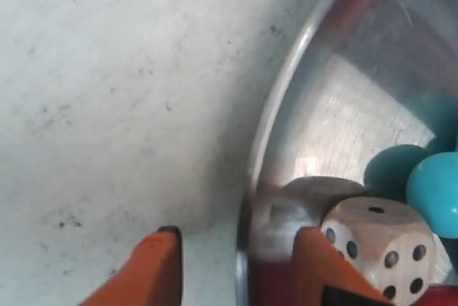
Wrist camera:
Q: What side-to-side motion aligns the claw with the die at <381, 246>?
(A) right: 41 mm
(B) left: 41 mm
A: A
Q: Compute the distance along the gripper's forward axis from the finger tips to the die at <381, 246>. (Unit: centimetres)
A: 1.0 cm
